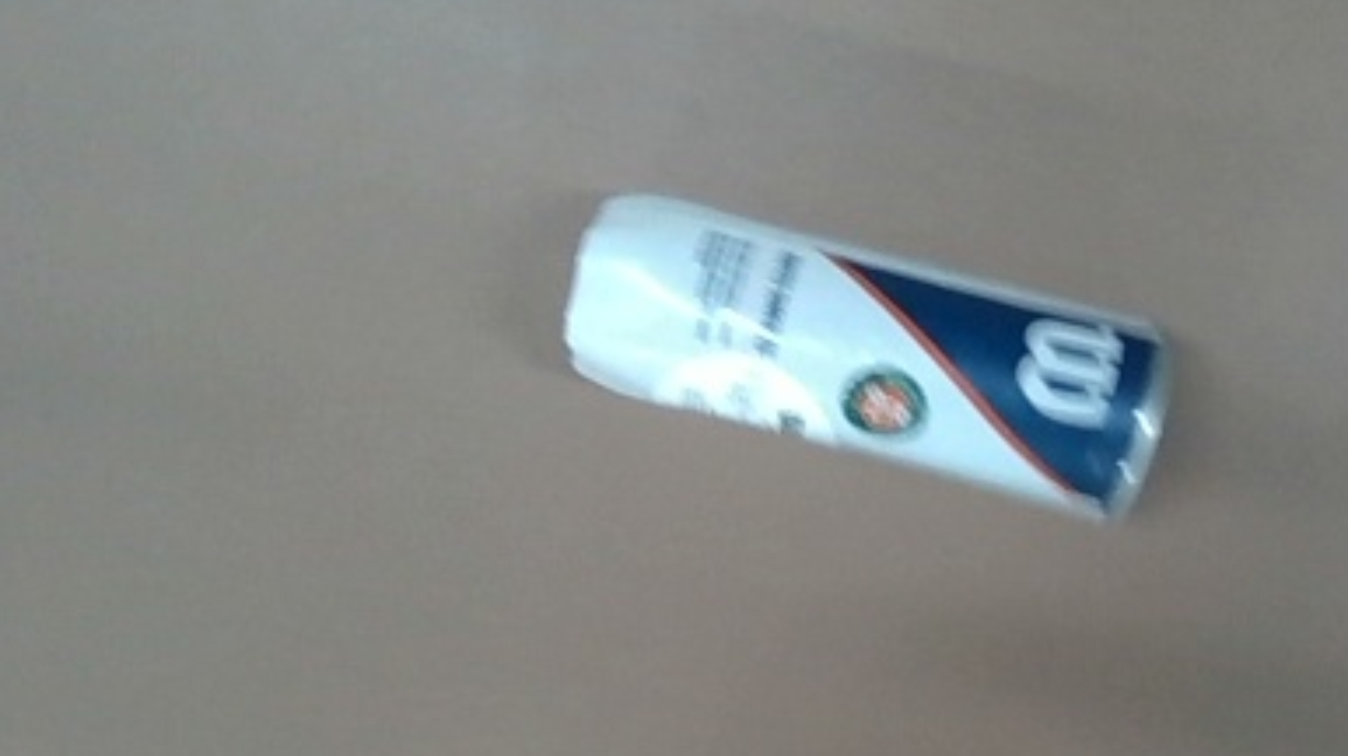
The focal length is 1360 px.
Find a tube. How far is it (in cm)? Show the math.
Location: (870, 351)
Edge pixels: (572, 277), (1161, 432)
Size in the image = sqrt((1161 - 572)^2 + (432 - 277)^2) = 609 px
True size ≈ 21.4 cm
Distance from the camera = focal length * true size / size in the image = 1360 * 21.4 / 609 = 47.8 cm
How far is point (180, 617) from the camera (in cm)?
57.4
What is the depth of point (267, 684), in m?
0.579
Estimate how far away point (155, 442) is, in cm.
55.7
